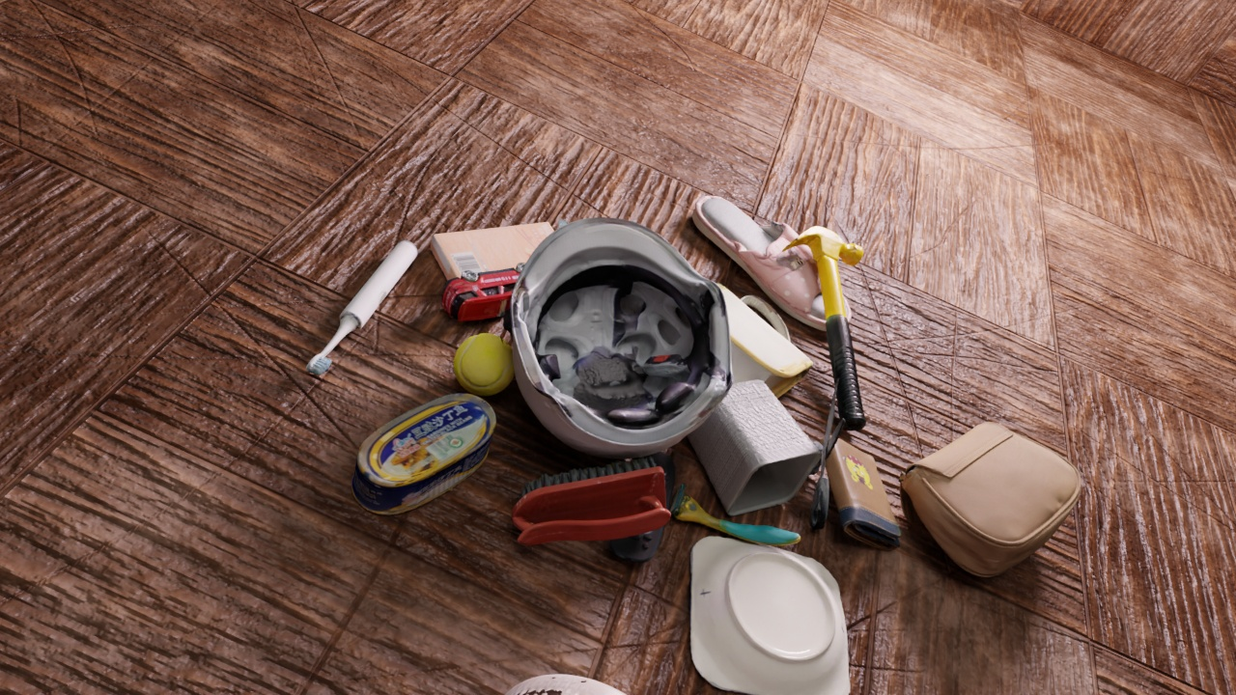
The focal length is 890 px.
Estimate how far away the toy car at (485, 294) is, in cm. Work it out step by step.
Edges: (442, 297), (512, 291)
Physical size parallel to the image plane ~ 8.0 cm
Apparent size = sqrt((512 - 442)**2 + (297 - 291)**2) = 70 px
Distance = focal length * physical size / apparent size = 890 * 8.0 / 70 = 101.7 cm
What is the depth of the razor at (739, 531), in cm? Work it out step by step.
Edges: (675, 494), (794, 544)
Physical size parallel to the image plane ~ 13.0 cm
Apparent size = sqrt((794 - 675)**2 + (544 - 494)**2) = 129 px
Distance = focal length * physical size / apparent size = 890 * 13.0 / 129 = 89.7 cm
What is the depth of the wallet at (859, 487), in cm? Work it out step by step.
Edges: (840, 439), (880, 548)
Physical size parallel to the image plane ~ 12.7 cm
Apparent size = sqrt((880 - 840)**2 + (548 - 439)**2) = 116 px
Distance = focal length * physical size / apparent size = 890 * 12.7 / 116 = 97.4 cm
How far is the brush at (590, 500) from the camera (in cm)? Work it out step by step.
Edges: (512, 520), (667, 491)
Physical size parallel to the image plane ~ 14.7 cm
Apparent size = sqrt((667 - 512)**2 + (520 - 491)**2) = 158 px
Distance = focal length * physical size / apparent size = 890 * 14.7 / 158 = 82.8 cm
